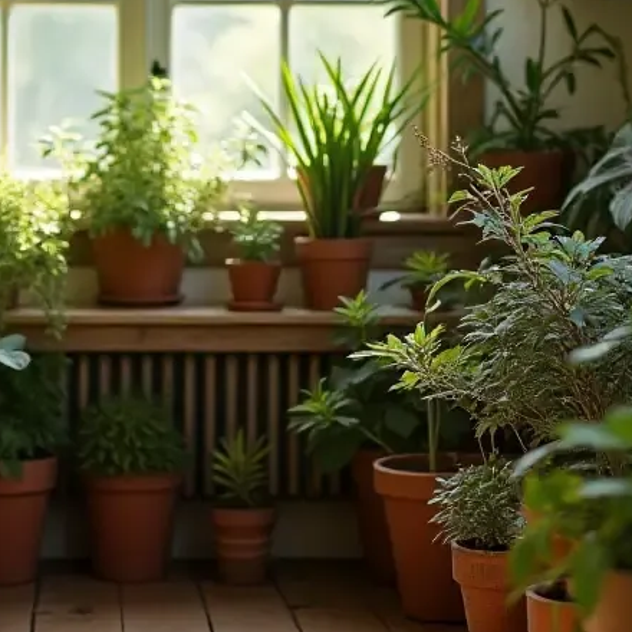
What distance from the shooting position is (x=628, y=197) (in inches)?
157

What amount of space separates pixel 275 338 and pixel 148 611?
2.47 ft

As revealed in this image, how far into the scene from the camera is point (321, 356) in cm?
476

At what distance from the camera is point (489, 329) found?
3.44 meters

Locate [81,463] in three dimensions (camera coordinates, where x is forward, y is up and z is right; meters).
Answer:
(4.55, -0.36, -0.57)

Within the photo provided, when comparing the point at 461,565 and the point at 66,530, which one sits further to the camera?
the point at 66,530

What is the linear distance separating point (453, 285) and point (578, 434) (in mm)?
2594

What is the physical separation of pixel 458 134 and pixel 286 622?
4.46 ft

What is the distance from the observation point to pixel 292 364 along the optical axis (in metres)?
4.75

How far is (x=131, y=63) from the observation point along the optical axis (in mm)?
4874

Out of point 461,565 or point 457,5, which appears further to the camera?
point 457,5

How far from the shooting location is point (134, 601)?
440 centimetres

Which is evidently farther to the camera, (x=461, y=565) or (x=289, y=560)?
(x=289, y=560)

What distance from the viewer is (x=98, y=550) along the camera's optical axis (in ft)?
15.1

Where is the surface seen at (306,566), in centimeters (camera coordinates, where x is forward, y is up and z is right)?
(484, -64, -3)

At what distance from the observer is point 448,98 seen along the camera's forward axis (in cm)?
485

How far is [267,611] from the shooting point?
433 centimetres

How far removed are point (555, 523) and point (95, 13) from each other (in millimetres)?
2894

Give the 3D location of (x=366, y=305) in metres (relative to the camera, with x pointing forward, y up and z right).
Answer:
(4.51, 0.03, 0.12)

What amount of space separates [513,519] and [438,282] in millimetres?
475

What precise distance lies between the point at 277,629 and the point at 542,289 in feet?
3.81
